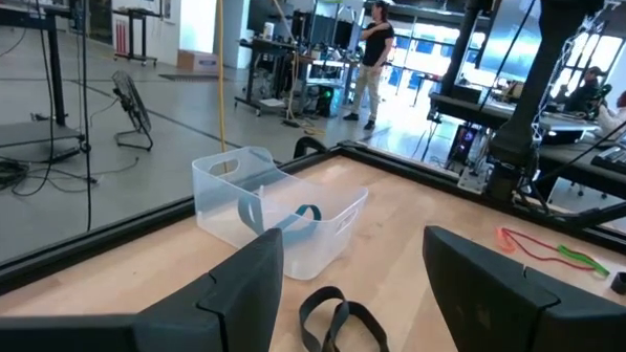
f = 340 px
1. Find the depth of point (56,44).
Around 239 centimeters
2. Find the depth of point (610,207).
Around 61 centimeters
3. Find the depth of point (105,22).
Around 551 centimeters
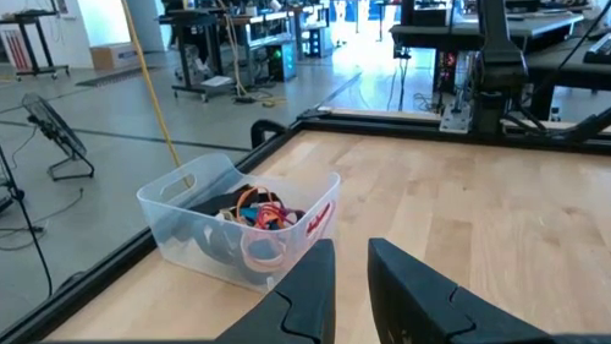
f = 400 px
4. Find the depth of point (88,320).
Around 36 centimeters
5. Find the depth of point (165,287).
Around 40 centimeters
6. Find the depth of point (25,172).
Around 287 centimeters
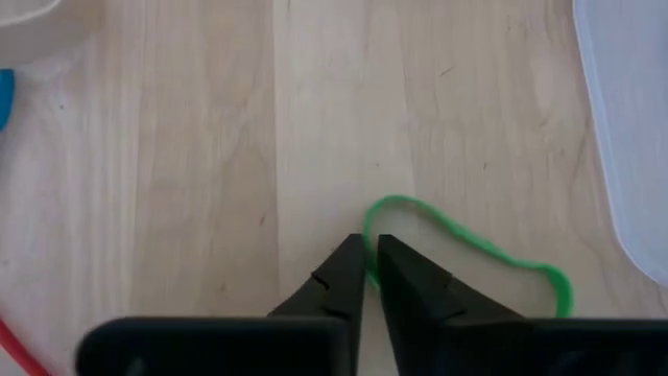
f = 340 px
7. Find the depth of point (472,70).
Around 11 centimeters
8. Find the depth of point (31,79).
Around 10 centimeters
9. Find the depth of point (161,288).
Around 10 centimeters
